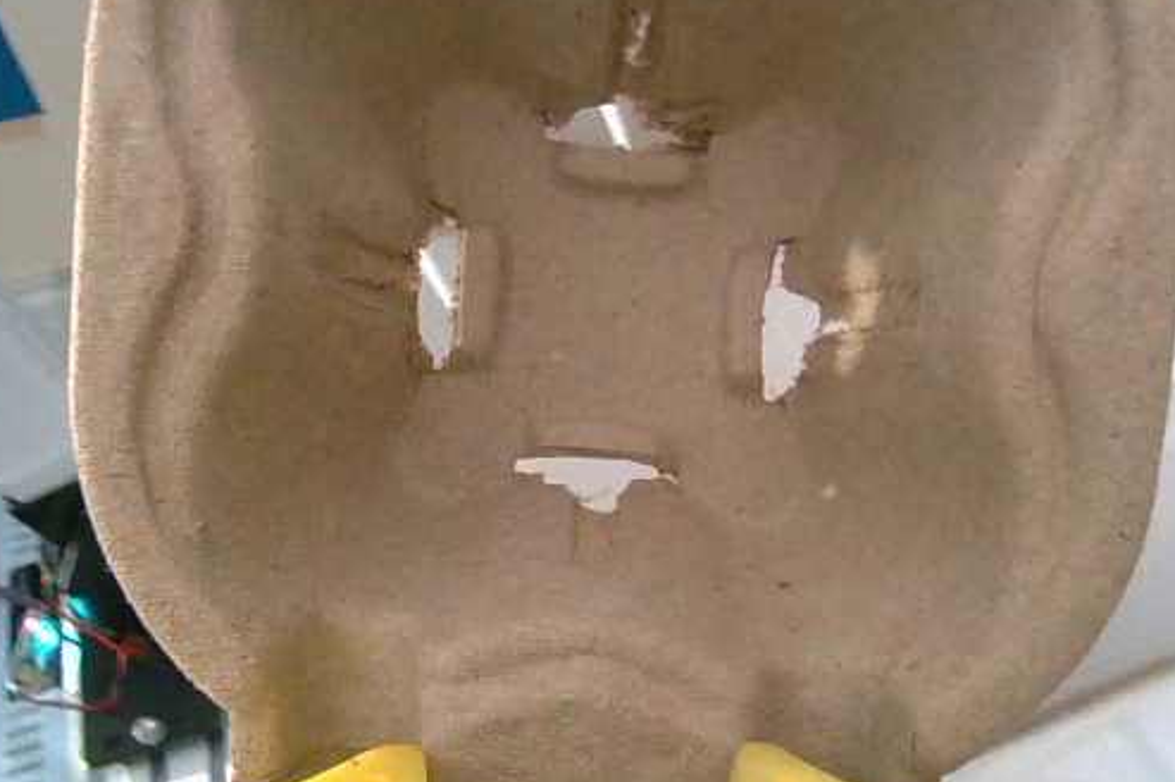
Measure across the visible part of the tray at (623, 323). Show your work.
Real size ≈ 9.8 cm
Opposite edges: (79, 464), (1159, 464)
Size in pixels = 1159 − 79 = 1080 px
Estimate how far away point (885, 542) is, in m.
0.103
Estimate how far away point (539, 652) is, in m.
0.090
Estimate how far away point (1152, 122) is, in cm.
8.3
